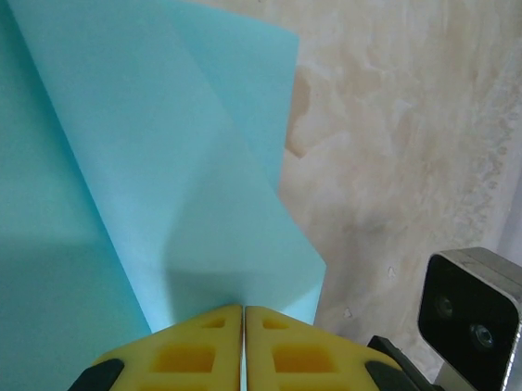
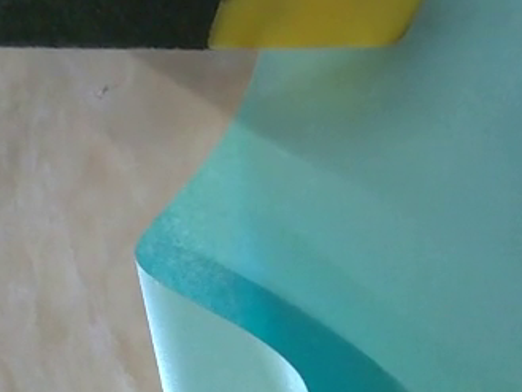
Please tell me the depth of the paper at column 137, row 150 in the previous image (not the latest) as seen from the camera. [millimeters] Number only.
72
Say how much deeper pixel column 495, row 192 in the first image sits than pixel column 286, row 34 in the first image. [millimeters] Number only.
330
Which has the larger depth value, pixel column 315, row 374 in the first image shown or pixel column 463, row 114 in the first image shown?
pixel column 463, row 114 in the first image shown
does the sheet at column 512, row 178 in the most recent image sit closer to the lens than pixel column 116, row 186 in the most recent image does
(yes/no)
Yes.
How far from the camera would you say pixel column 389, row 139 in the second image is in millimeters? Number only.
111
